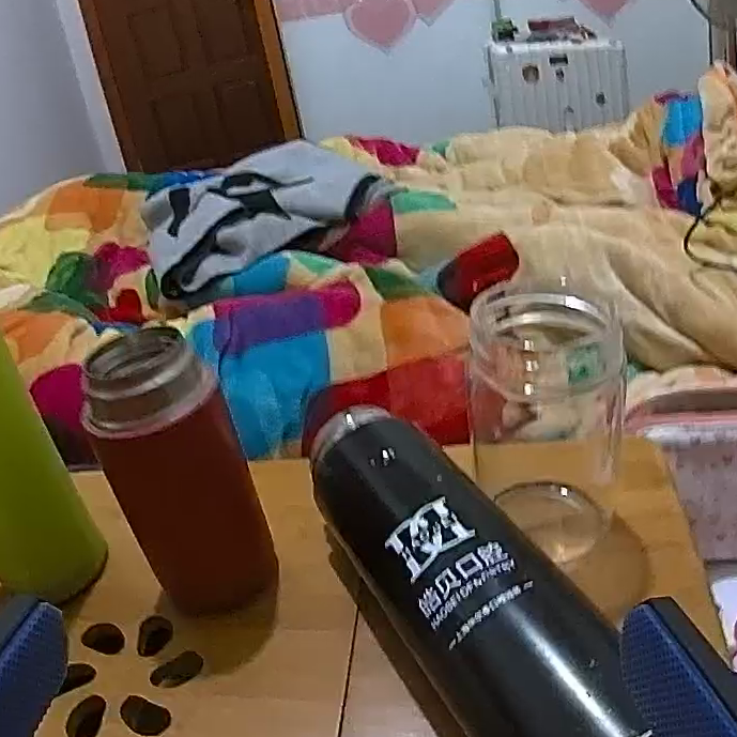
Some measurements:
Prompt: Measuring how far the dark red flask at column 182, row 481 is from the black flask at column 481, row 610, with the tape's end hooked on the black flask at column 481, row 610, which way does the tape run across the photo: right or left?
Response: Left.

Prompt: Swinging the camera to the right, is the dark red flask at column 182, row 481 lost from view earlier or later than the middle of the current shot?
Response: Earlier.

